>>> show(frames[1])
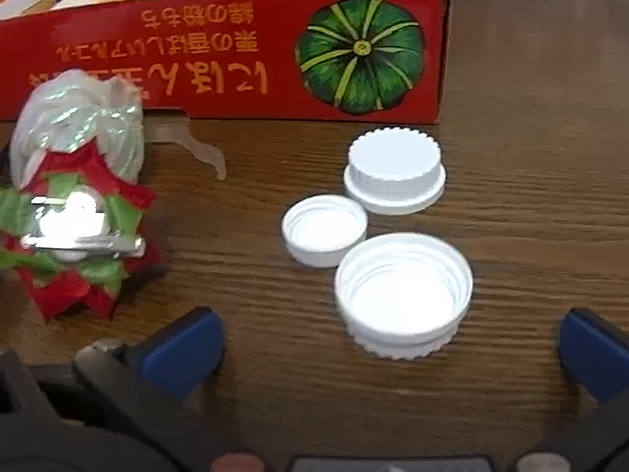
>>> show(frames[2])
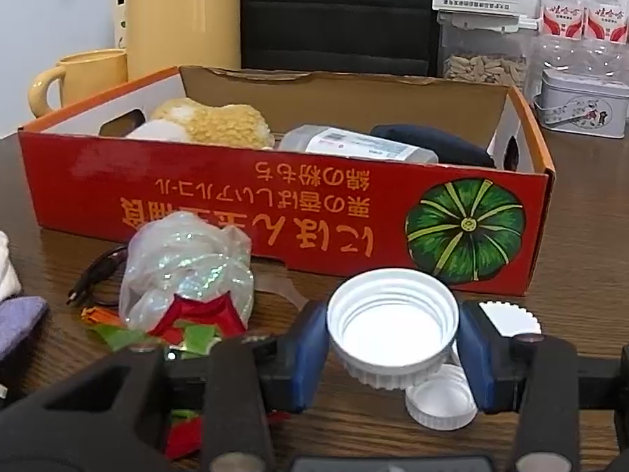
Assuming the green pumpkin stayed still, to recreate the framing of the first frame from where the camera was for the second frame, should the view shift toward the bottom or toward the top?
toward the bottom
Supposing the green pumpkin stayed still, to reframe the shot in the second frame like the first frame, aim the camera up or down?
down
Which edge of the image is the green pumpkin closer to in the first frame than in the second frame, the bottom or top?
top
